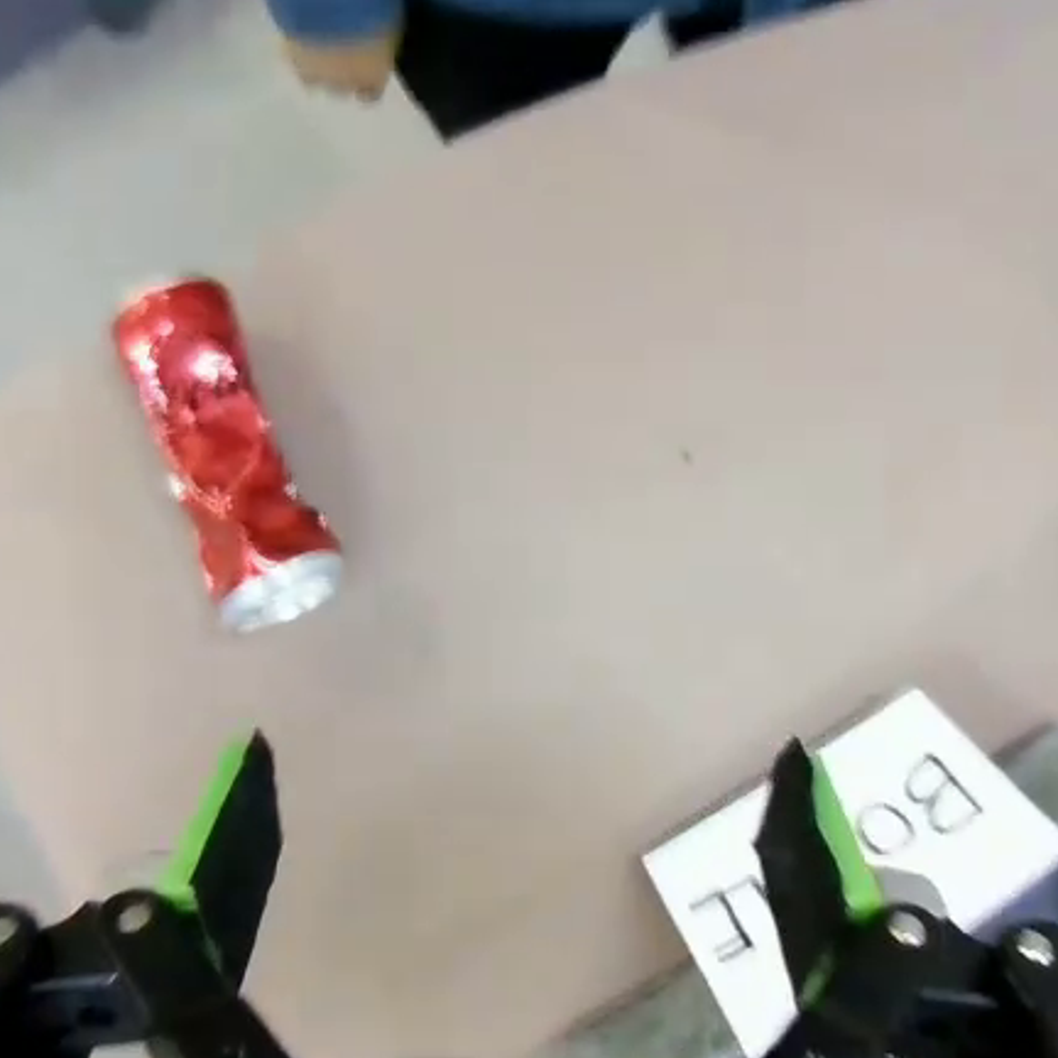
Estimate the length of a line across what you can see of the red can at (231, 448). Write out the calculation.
Physical size ≈ 4.2 cm
Endpoints: (169, 476), (272, 430)
Apparent size = √((272 - 169)² + (476 - 430)²) = 113 px
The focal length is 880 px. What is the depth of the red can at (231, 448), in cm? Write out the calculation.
Depth = focal length · physical size / apparent size = 880 · 4.2 / 113 = 32.7 cm
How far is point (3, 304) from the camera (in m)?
1.18
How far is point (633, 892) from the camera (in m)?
0.34
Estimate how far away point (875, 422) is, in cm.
36.4
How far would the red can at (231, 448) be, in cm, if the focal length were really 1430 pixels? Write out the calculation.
Depth = focal length · physical size / apparent size = 1430 · 4.2 / 113 = 53.2 cm
